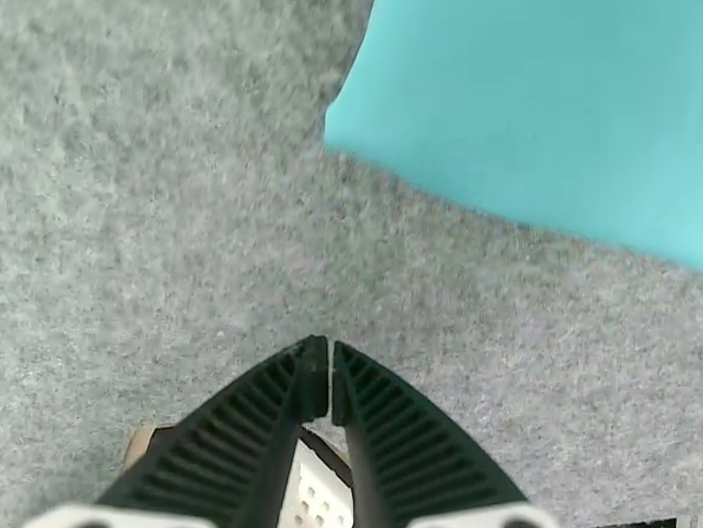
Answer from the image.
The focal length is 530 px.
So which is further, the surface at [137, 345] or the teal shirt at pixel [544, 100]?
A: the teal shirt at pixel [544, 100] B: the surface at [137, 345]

B

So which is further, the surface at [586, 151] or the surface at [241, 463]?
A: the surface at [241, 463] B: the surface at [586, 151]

B

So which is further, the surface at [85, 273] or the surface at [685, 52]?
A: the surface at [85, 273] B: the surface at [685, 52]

A

